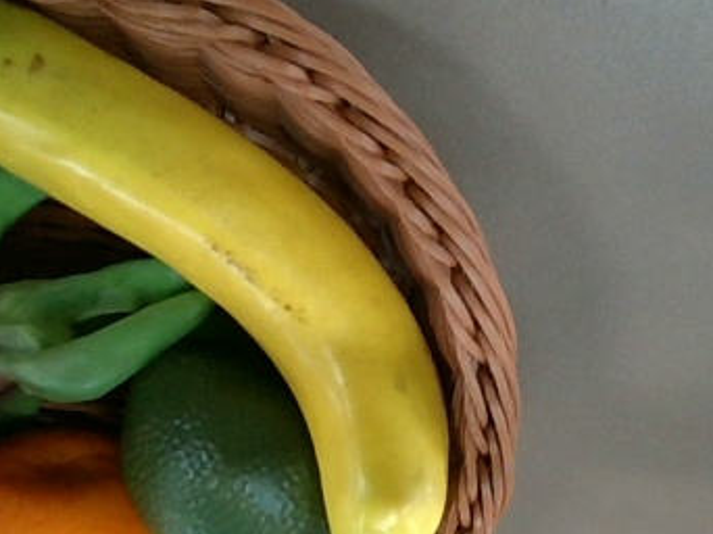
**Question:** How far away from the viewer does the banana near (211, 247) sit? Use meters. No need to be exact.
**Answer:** ~0.21 meters

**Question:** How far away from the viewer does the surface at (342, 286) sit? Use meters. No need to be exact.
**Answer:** ~0.21 meters

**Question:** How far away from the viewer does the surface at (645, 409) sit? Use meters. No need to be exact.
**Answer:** ~0.28 meters

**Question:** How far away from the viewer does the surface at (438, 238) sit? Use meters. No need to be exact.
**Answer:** ~0.20 meters

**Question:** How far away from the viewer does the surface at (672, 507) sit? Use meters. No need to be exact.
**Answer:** ~0.29 meters

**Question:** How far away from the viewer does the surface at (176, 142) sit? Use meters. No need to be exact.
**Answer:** ~0.20 meters

